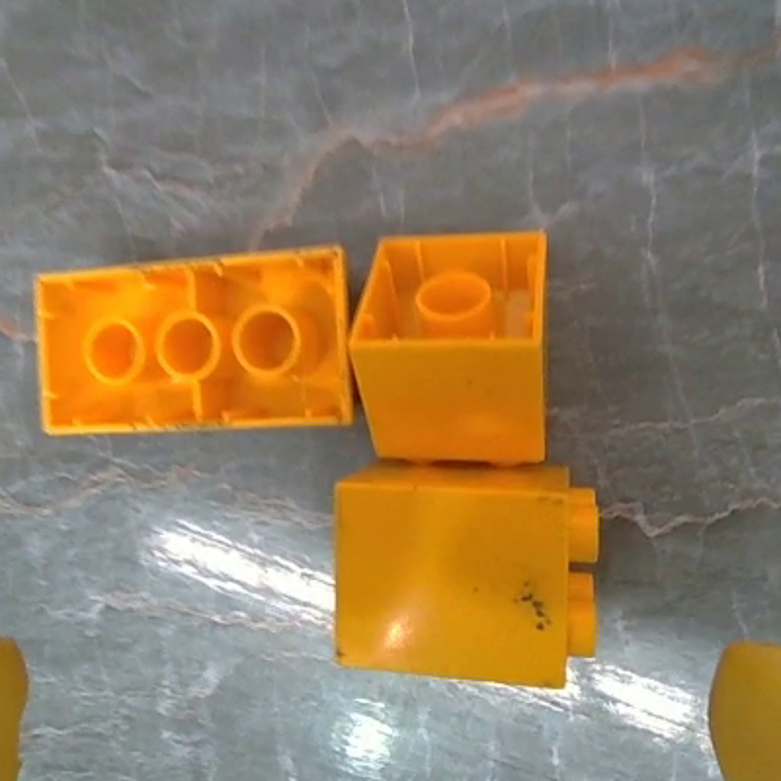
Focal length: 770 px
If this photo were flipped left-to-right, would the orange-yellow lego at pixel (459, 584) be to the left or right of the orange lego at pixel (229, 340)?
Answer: left
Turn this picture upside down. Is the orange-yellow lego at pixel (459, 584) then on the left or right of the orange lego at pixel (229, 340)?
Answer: left
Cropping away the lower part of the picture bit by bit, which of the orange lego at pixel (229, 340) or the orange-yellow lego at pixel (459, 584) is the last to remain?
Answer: the orange lego
